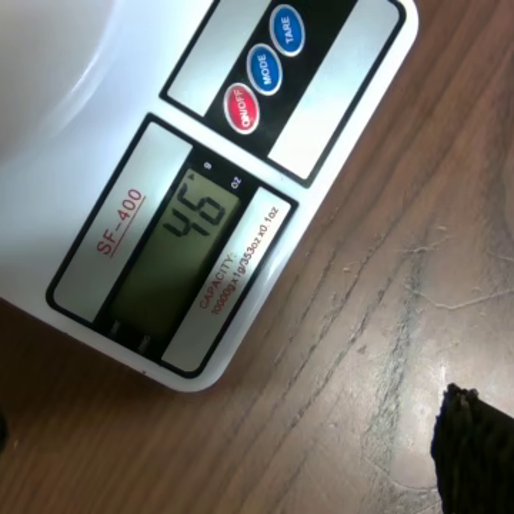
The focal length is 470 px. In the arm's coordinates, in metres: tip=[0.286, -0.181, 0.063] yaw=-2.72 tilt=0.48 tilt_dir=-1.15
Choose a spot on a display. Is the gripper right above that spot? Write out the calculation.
Display: pixel (152, 304)
Going straight down, the gripper lands at: (219, 365)
Offset right in the image ≈ -0.021 m
Offset up in the image ≈ 0.021 m
Image right, in the arm's axes = (cos(yaw), sin(yaw)) = (cos(-2.72), sin(-2.72)) = (-0.912, -0.409)
Image up, in the arm's axes = (-sin(yaw), cos(yaw)) = (0.409, -0.912)
Move = offset right × image right + offset up × image up = -0.021 × (-0.912, -0.409) + 0.021 × (0.409, -0.912) = (0.028, -0.011) m
New position = tip + move = (0.286, -0.181) + (0.028, -0.011) = (0.314, -0.192) m
Length of the move = √(0.028² + (-0.011)²) = 0.030 m
Lined up (within 0.02 m)? 0.030 ≥ 0.02, so no
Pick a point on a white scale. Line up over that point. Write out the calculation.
White scale: pixel (126, 222)
Going straight down, the gripper lands at: (219, 365)
Offset right in the image ≈ -0.030 m
Offset up in the image ≈ 0.046 m
Image right, in the arm's axes = (cos(yaw), sin(yaw)) = (cos(-2.72), sin(-2.72)) = (-0.912, -0.409)
Image up, in the arm's axes = (-sin(yaw), cos(yaw)) = (0.409, -0.912)
Move = offset right × image right + offset up × image up = -0.030 × (-0.912, -0.409) + 0.046 × (0.409, -0.912) = (0.046, -0.030) m
New position = tip + move = (0.286, -0.181) + (0.046, -0.030) = (0.332, -0.211) m
Length of the move = √(0.046² + (-0.030)²) = 0.055 m
Already lined up (within 0.02 m)? 0.055 ≥ 0.02, so no
